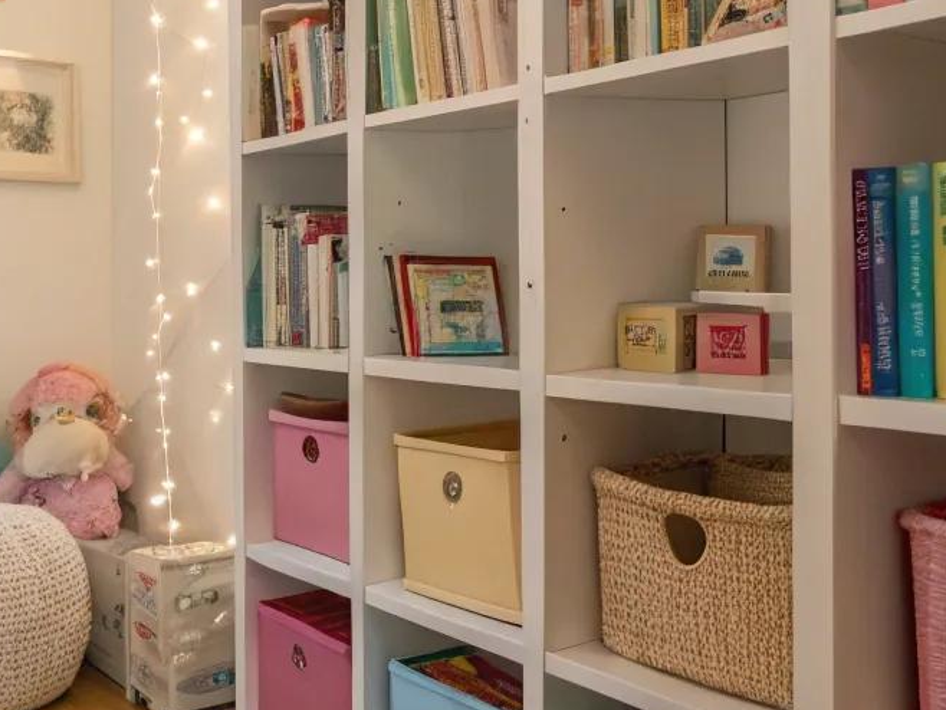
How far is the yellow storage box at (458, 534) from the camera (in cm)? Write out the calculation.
Endpoints: (501, 420), (506, 623)
Real span ≈ 29.6 cm
Span in pixels = √((506 - 501)² + (623 - 420)²) = 203 px
Focal length ≈ 1280 px
Depth = focal length · real span / span in pixels = 1280 · 29.6 / 203 = 186.6 cm
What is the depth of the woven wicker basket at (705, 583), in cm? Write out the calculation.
Endpoints: (728, 453), (728, 697)
Real span ≈ 28.5 cm
Span in pixels = 697 - 453 = 244 px
Depth = focal length · real span / span in pixels = 1280 · 28.5 / 244 = 149.5 cm
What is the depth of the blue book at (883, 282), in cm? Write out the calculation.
Endpoints: (881, 167), (884, 397)
Real span ≈ 22.3 cm
Span in pixels = √((884 - 881)² + (397 - 167)²) = 230 px
Depth = focal length · real span / span in pixels = 1280 · 22.3 / 230 = 124.1 cm
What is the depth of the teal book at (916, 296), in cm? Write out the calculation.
Endpoints: (913, 164), (916, 400)
Real span ≈ 22.5 cm
Span in pixels = √((916 - 913)² + (400 - 164)²) = 236 px
Depth = focal length · real span / span in pixels = 1280 · 22.5 / 236 = 122.0 cm
